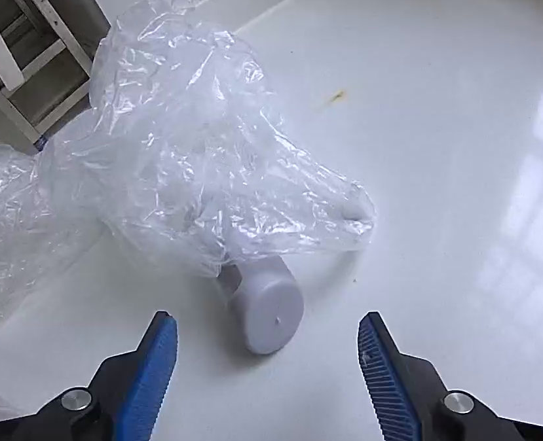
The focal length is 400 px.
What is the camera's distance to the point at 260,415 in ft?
0.471

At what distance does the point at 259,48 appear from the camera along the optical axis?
0.903 feet

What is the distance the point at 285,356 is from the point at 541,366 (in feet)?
0.340

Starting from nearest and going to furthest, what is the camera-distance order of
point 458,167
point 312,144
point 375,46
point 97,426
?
point 97,426
point 458,167
point 312,144
point 375,46

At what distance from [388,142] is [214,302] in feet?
0.382

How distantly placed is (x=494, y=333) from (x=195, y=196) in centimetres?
12.5

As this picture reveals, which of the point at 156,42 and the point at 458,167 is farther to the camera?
the point at 458,167

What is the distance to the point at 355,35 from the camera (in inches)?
10.08

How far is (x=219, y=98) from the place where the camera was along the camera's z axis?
147mm

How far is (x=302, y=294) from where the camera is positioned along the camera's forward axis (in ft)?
0.547

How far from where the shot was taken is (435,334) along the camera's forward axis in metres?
0.143

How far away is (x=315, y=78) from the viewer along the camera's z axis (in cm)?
24.0

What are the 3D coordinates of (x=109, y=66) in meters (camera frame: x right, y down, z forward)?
(-0.058, -0.056, 0.129)

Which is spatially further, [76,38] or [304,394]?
[76,38]

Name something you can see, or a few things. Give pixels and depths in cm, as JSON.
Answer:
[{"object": "grey bottle", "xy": [267, 312], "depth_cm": 14.4}]

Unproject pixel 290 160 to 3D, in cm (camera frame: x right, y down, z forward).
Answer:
(0.7, -2.4, 15.7)

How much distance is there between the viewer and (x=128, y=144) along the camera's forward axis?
132 mm

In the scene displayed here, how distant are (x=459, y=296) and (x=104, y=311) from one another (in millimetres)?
166
